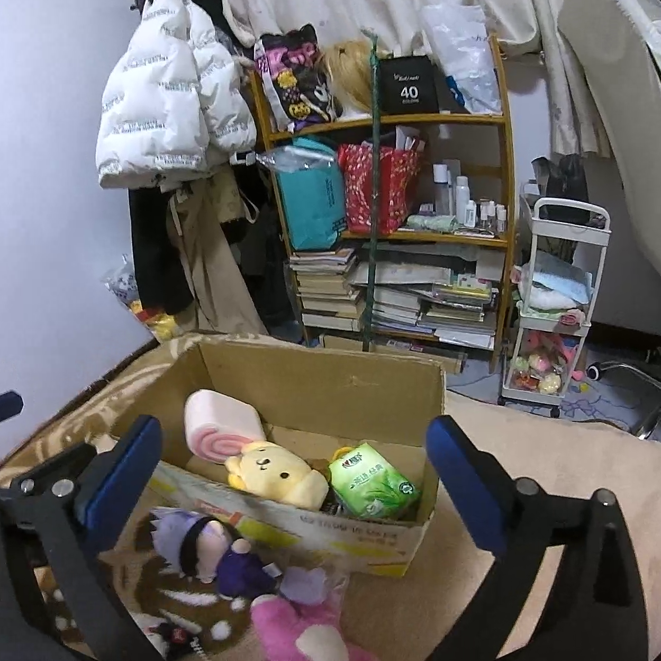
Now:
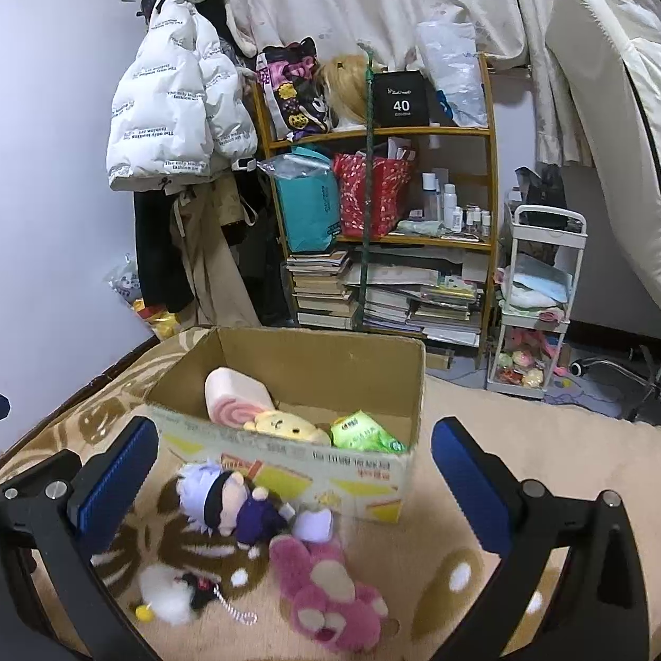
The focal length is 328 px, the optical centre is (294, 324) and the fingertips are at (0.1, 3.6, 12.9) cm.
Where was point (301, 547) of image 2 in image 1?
[288, 609]
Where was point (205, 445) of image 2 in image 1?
[179, 487]
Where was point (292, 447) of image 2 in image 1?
[274, 507]
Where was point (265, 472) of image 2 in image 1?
[247, 522]
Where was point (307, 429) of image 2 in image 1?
[300, 471]
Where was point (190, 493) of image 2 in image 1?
[163, 539]
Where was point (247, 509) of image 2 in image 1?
[227, 562]
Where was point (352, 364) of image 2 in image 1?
[355, 387]
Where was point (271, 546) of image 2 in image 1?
[253, 608]
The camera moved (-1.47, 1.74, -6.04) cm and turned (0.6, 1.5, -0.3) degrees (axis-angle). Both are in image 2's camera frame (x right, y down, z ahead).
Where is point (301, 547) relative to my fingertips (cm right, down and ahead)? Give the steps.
Same point in image 1: (288, 609)
Lens distortion: too large to triangulate
Estimated depth ≈ 21.5 cm
Right of the camera ≈ 0.5 cm
Down from the camera ≈ 17.6 cm
From the fingertips = (right, down, depth) - fingertips = (0.5, 17.6, 21.5) - (0.1, 3.6, 12.9) = (0.4, 14.0, 8.6) cm
Between the fingers? no
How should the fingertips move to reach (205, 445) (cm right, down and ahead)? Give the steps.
Same point in image 1: (179, 487)
Lens distortion: too large to triangulate
Estimated depth ≈ 27.0 cm
Right of the camera ≈ -8.0 cm
Down from the camera ≈ 10.8 cm
From the fingertips = (right, down, depth) - fingertips = (-8.0, 10.8, 27.0) - (0.1, 3.6, 12.9) = (-8.1, 7.2, 14.1) cm
Between the fingers? no
